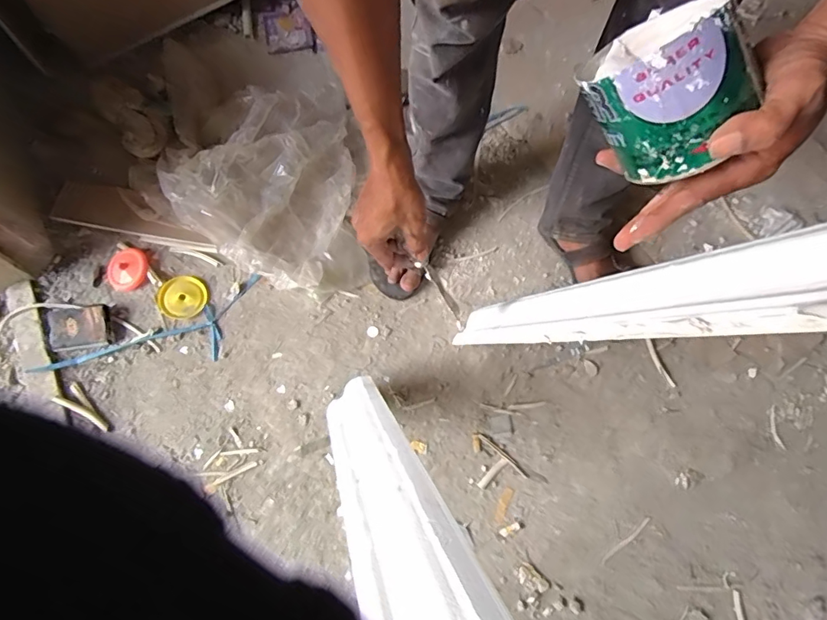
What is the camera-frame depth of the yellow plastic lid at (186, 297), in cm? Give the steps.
Edge pixels: (155, 297), (210, 297)
Real size across the view ≈ 10.1 cm
Size in the image = 210 - 155 = 55 px
Focal length ≈ 470 px
Distance = focal length × real size / size in the image = 470 × 10.1 / 55 = 86.3 cm
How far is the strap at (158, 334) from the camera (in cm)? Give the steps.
Edge pixels: (31, 373), (261, 276)
Real size across the view ≈ 43.4 cm
Size in the image = √((261 - 31)² + (373 - 276)²) = 250 px
Distance = focal length × real size / size in the image = 470 × 43.4 / 250 = 81.6 cm
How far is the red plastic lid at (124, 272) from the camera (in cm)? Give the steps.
Edge pixels: (127, 247), (127, 292)
Real size across the view ≈ 8.2 cm
Size in the image = 292 - 247 = 45 px
Distance = focal length × real size / size in the image = 470 × 8.2 / 45 = 85.6 cm
